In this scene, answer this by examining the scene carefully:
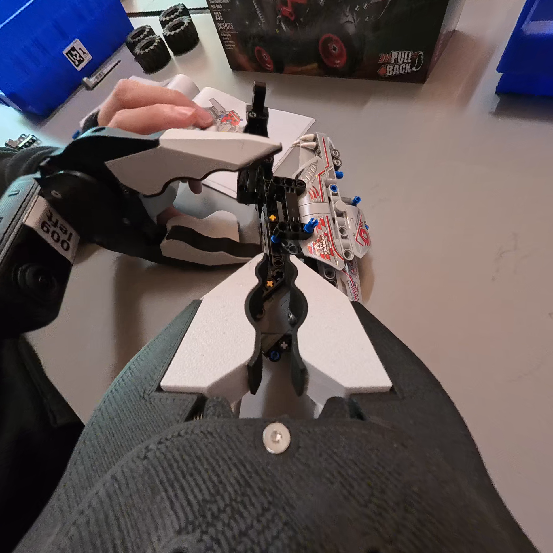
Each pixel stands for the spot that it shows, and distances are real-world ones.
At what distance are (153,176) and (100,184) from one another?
0.128ft

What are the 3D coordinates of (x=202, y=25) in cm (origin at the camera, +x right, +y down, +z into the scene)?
(-13.3, -45.4, 42.0)

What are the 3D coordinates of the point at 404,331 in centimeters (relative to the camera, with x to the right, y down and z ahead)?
(8.8, 3.7, 15.9)

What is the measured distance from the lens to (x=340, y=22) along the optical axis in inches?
9.00

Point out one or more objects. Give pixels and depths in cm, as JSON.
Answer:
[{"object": "blue bin", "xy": [36, 75], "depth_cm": 40.3}, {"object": "square code sticker", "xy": [77, 54], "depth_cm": 43.5}, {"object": "toy model", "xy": [326, 239], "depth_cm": 13.5}, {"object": "dark box", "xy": [329, 39], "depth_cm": 24.5}, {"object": "written white tag", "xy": [55, 236], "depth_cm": 15.5}]

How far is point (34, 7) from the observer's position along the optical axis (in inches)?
14.57

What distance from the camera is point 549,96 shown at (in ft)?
0.64

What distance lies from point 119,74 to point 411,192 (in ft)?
1.84

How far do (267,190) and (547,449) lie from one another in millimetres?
207

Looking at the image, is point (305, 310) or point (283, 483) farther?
point (305, 310)

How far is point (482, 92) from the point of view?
21.5 cm

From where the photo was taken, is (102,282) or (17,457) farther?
(102,282)

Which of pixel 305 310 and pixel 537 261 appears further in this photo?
pixel 537 261

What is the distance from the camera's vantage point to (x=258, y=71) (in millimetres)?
321

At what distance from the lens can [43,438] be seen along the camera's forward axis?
0.19 metres

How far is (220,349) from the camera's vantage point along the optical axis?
7.4cm

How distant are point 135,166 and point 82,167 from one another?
0.116 feet

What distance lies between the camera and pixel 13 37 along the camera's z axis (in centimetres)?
36.8
